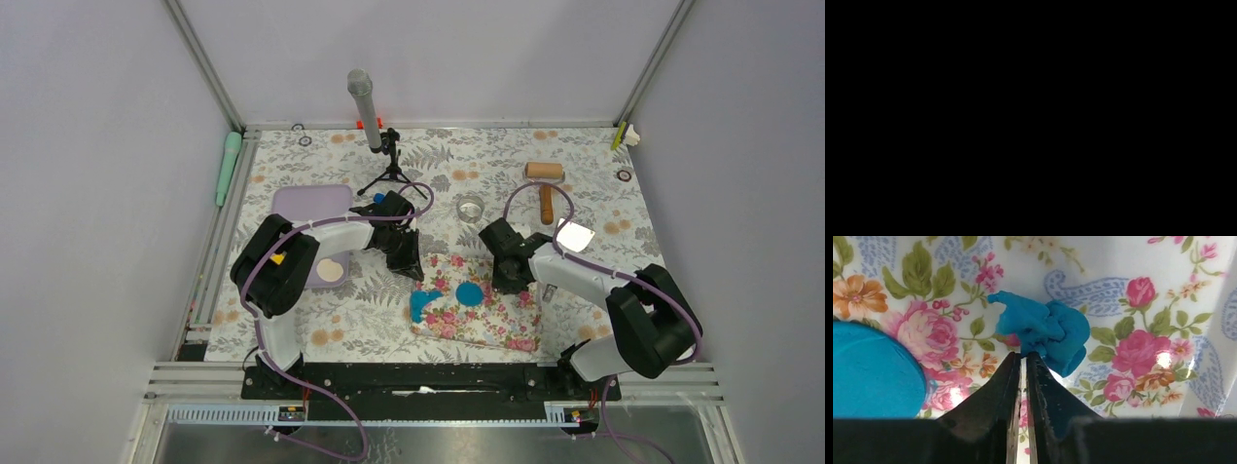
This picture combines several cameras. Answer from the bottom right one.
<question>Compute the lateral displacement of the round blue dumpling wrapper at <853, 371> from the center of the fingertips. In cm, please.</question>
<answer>7.7 cm left</answer>
